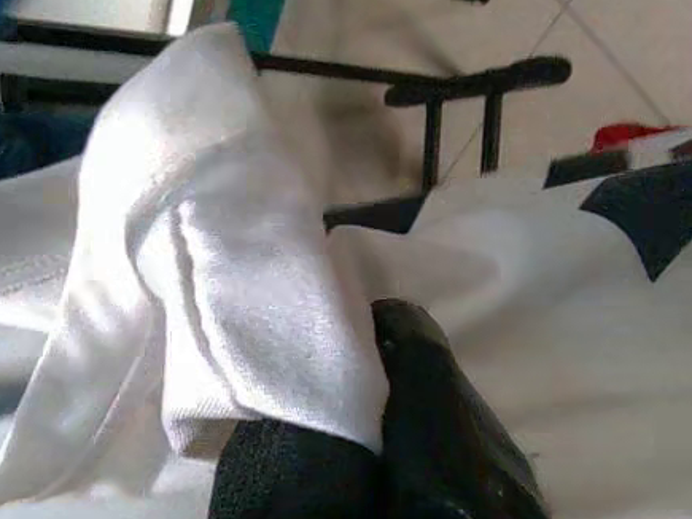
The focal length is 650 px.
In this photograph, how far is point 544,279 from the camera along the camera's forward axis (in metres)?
0.116

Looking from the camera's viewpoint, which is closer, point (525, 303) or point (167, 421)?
point (167, 421)

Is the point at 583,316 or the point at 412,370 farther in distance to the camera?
the point at 583,316

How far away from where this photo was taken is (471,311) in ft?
0.372

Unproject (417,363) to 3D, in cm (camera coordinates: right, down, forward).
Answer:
(0.7, 1.1, 6.5)

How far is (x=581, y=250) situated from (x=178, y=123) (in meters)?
0.078

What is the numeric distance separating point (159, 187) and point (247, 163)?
0.038 ft

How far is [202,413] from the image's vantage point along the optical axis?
0.209 ft

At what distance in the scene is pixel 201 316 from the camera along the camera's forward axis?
6.6 centimetres

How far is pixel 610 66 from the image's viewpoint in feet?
2.614

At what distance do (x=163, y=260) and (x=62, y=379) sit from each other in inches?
1.61

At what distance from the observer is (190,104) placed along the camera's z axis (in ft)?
0.249

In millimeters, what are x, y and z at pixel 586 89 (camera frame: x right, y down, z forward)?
(298, -211, 823)

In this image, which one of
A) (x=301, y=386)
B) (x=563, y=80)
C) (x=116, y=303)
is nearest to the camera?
(x=301, y=386)

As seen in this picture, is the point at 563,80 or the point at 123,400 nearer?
the point at 123,400

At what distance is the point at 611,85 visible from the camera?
79.8 cm

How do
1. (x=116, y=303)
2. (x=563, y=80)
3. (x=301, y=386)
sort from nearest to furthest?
1. (x=301, y=386)
2. (x=116, y=303)
3. (x=563, y=80)

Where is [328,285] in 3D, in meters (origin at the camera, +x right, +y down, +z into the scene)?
(-0.002, 0.003, 0.065)

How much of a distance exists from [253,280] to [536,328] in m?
0.070

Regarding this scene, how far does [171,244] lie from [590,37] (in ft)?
2.806

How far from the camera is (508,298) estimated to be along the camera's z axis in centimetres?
11.5

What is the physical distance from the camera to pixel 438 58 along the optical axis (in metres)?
1.036
